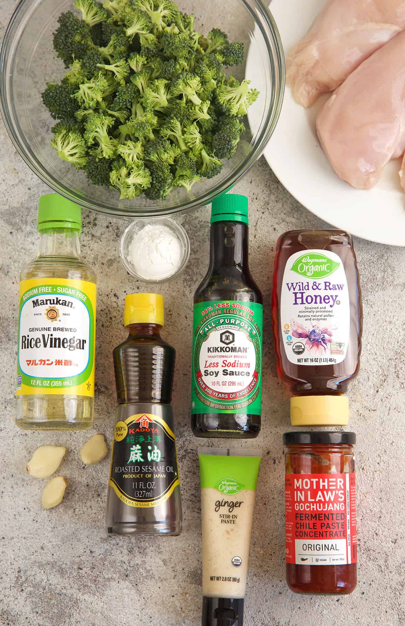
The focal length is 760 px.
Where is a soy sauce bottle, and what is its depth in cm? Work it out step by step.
Pixel: (226, 331)
Endpoints: (224, 436), (230, 194)
Size in the image = √((230 - 224)² + (436 - 194)²) = 242 px
Real size ≈ 19.5 cm
Depth = focal length × real size / size in the image = 760 × 19.5 / 242 = 61.2 cm
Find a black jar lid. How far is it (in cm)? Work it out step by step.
Pixel: (319, 437)
Endpoints: (283, 437), (355, 437)
Size in the image = 355 - 283 = 72 px
Real size ≈ 5.6 cm
Depth = focal length × real size / size in the image = 760 × 5.6 / 72 = 59.1 cm
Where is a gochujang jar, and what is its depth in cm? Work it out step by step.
Pixel: (320, 513)
Endpoints: (318, 432), (322, 593)
Size in the image = √((322 - 318)² + (593 - 432)²) = 161 px
Real size ≈ 12.4 cm
Depth = focal length × real size / size in the image = 760 × 12.4 / 161 = 58.5 cm
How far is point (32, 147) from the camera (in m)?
0.631
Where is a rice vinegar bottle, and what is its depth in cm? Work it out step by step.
Pixel: (57, 325)
Endpoints: (53, 428), (59, 195)
Size in the image = √((59 - 53)² + (428 - 195)²) = 233 px
Real size ≈ 18.8 cm
Depth = focal length × real size / size in the image = 760 × 18.8 / 233 = 61.3 cm
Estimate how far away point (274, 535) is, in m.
0.647
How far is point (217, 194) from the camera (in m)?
0.627
